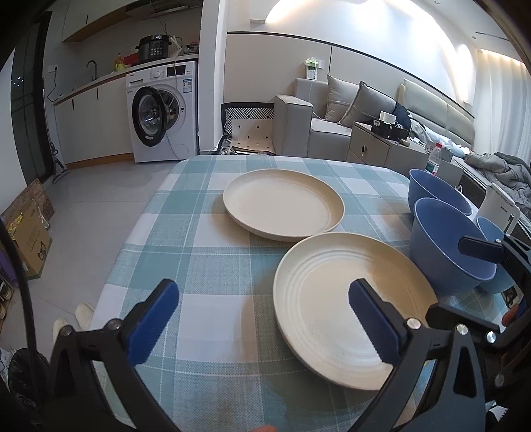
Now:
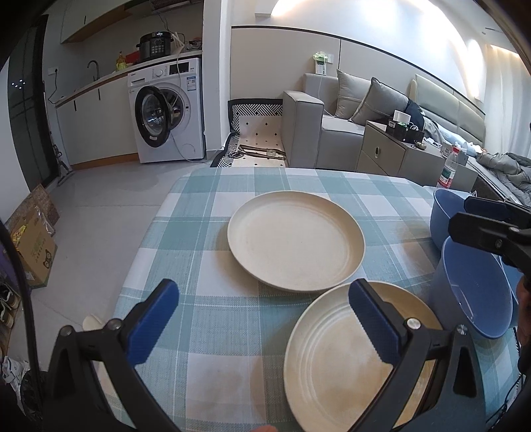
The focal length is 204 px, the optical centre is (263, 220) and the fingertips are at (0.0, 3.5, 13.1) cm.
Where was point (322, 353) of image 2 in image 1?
[309, 290]
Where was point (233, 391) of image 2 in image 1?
[225, 327]
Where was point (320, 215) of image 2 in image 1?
[305, 189]
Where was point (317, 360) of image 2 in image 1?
[305, 295]
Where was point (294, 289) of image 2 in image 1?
[282, 236]
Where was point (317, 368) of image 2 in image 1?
[305, 303]
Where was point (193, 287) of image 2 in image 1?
[191, 241]
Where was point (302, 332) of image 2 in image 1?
[288, 269]
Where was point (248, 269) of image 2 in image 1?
[241, 221]
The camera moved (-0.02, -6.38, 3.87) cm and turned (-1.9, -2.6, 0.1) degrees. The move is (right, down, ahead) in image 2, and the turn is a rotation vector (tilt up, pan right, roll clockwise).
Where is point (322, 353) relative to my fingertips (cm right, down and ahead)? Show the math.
Same point in image 1: (309, 290)
Lens distortion: too large to triangulate
Depth ≈ 16.8 cm
Right of the camera ≈ 6.0 cm
Down from the camera ≈ 13.4 cm
Offset = (right, down, depth) − fingertips = (6.0, 13.4, 16.8) − (0.0, 3.5, 13.1) = (6.0, 9.9, 3.7) cm
Between the fingers? no
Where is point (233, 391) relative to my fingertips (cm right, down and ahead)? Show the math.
Same point in image 1: (225, 327)
Lens distortion: too large to triangulate
Depth ≈ 14.1 cm
Right of the camera ≈ -2.9 cm
Down from the camera ≈ 16.3 cm
Offset = (right, down, depth) − fingertips = (-2.9, 16.3, 14.1) − (0.0, 3.5, 13.1) = (-2.9, 12.8, 1.0) cm
Between the fingers? no
